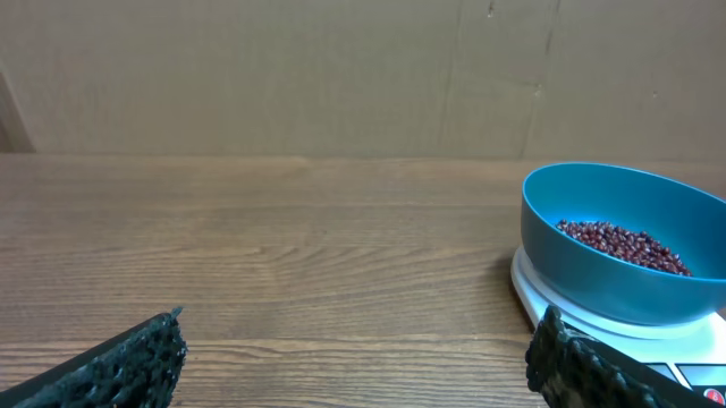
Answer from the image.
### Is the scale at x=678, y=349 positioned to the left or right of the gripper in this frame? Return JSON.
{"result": "right"}

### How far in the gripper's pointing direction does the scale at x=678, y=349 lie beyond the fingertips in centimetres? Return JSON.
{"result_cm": 12.2}

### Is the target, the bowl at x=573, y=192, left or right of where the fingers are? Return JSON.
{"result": "right"}

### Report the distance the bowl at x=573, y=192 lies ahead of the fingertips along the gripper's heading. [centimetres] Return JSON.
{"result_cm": 25.8}

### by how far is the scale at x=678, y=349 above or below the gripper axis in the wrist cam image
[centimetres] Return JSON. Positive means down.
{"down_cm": 13.8}

